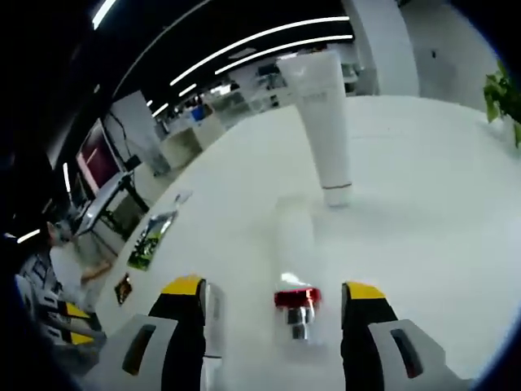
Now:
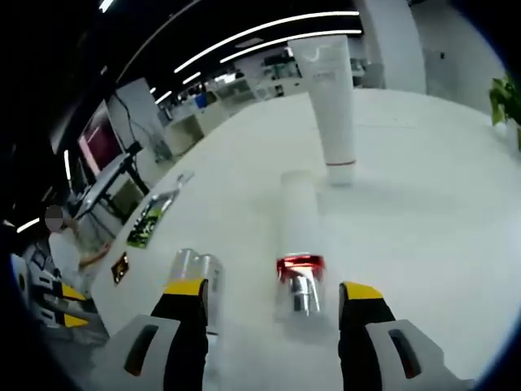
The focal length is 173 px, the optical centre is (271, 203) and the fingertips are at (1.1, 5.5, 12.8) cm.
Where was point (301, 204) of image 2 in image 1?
[298, 234]
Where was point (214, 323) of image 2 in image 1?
[216, 348]
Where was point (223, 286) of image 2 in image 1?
[224, 313]
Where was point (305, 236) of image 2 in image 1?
[302, 266]
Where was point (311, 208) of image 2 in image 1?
[307, 237]
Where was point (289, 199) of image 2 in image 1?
[286, 229]
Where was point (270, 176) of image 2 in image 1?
[267, 199]
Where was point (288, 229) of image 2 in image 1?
[285, 260]
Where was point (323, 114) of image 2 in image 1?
[316, 137]
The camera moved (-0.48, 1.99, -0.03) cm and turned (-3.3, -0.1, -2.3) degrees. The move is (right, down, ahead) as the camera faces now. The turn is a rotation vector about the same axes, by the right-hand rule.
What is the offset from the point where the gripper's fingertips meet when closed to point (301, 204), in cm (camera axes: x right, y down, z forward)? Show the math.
Same point in image 1: (298, 234)
Lens distortion: small
Corrected for the turn = (298, 234) rotated by (3.3, 0.1, 2.3) degrees = (297, 225)
Parallax in y = 225 − 204 = 21 px
Pixels from centre = 225 − 203 = 22 px
Depth = (focal length × move down − pixels from centre × move ahead) / parallax = (173 × 1.99 − 22 × (-0.03)) / 21 = (344.27 − (-0.66)) / 21 = 344.93 / 21 = 16.4 cm
Right of the camera = (x − centre x) × depth / focal length = (301 − 271) × 16.4 / 173 = 2.8 cm
Down from the camera = (y − centre y) × depth / focal length = (204 − 203) × 16.4 / 173 = 0.1 cm
From the fingertips = (right, down, depth) − fingertips = (2.8, 0.1, 16.4) − (1.1, 5.5, 12.8) = (1.7, -5.4, 3.6) cm
Would closing now pinch that exact spot? no
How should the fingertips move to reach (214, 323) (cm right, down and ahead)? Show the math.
Same point in image 1: (216, 348)
Lens distortion: too large to triangulate
Depth by eye ≈ 13.5 cm
Right of the camera ≈ -5.6 cm
Down from the camera ≈ 11.9 cm
From the fingertips = (right, down, depth) − fingertips = (-5.6, 11.9, 13.5) − (1.1, 5.5, 12.8) = (-6.7, 6.4, 0.7) cm
Would closing now pinch that exact spot? no
